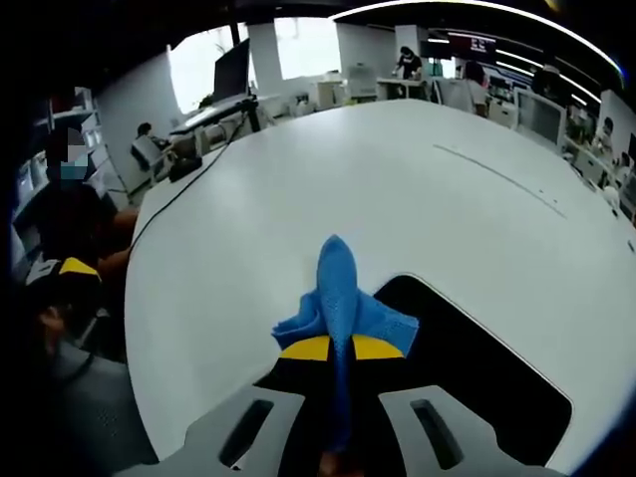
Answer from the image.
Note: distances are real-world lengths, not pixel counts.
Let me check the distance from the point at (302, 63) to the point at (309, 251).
523.2 centimeters

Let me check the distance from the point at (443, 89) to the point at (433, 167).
186.3 centimeters

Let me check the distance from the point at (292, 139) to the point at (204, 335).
42.4 centimeters

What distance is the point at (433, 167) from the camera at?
27.6 centimeters

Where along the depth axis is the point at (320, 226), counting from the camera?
21.4 centimeters

